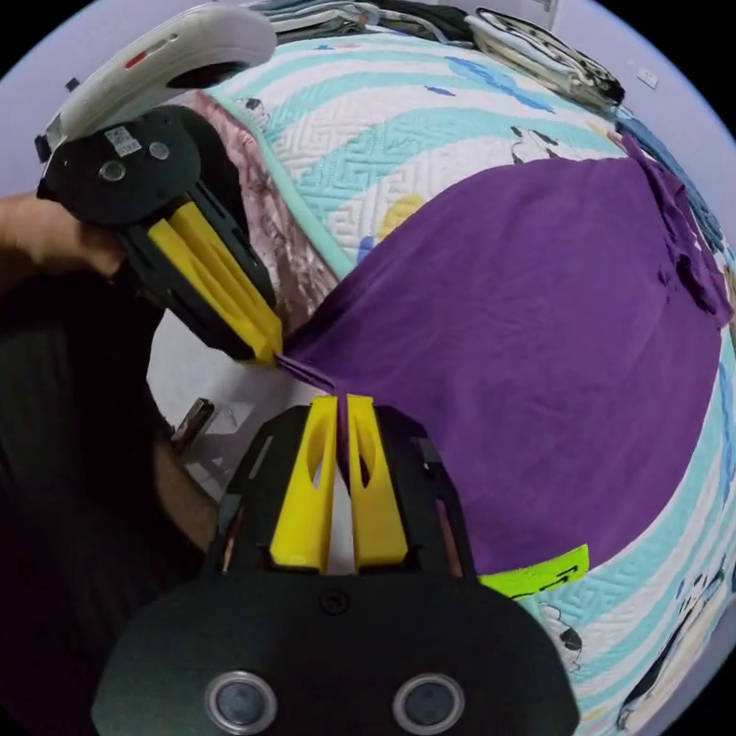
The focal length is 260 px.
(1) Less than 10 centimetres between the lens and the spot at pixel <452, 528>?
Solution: yep
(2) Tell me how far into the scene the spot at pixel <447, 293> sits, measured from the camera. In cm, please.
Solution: 18 centimetres
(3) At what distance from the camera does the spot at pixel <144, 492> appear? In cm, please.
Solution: 18 centimetres
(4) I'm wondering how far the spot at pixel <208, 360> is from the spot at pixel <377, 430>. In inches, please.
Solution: 35 inches
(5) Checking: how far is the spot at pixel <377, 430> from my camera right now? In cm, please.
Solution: 10 centimetres
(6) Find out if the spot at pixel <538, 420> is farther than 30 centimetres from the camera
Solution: nope
